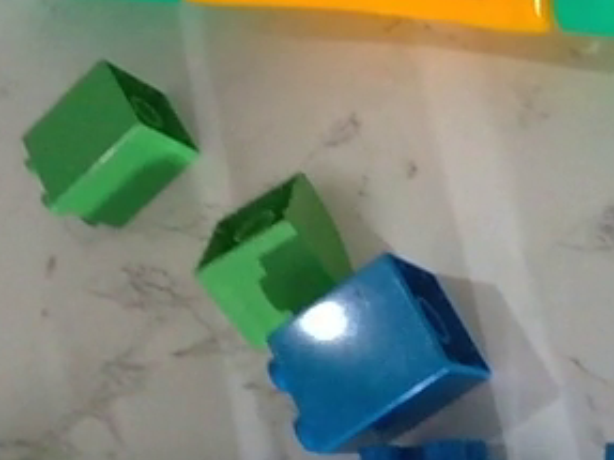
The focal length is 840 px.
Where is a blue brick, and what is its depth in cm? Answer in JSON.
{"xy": [379, 356], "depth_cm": 19.4}
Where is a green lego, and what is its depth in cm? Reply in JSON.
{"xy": [274, 259], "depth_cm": 22.1}
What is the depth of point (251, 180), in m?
0.265
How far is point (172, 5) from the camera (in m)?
0.306
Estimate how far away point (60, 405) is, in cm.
26.8
